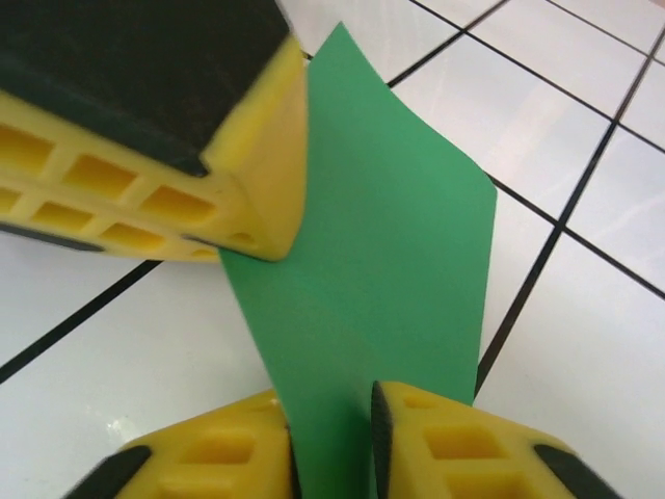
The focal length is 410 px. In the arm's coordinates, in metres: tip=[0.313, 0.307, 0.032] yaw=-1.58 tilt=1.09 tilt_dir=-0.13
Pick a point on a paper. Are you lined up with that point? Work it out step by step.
Paper: pixel (386, 250)
Where the gripper would land if lowered vertically: (341, 405)
Error right in the picture: about 0.019 m
Error up in the picture: about 0.053 m
Picture right, in the arm's axes = (cos(yaw), sin(yaw)) = (cos(-1.58), sin(-1.58)) = (-0.009, -1.000)
Picture up, in the arm's axes = (-sin(yaw), cos(yaw)) = (1.000, -0.009)
Move = error right * picture right + error up * picture up = 0.019 * (-0.009, -1.000) + 0.053 * (1.000, -0.009) = (0.053, -0.019) m
New position = tip + move = (0.313, 0.307) + (0.053, -0.019) = (0.366, 0.288) m
Distance to move = sqrt(0.053^2 + (-0.019)^2) = 0.056 m
Lined up (within 0.02 m)? 0.056 >= 0.02, so no
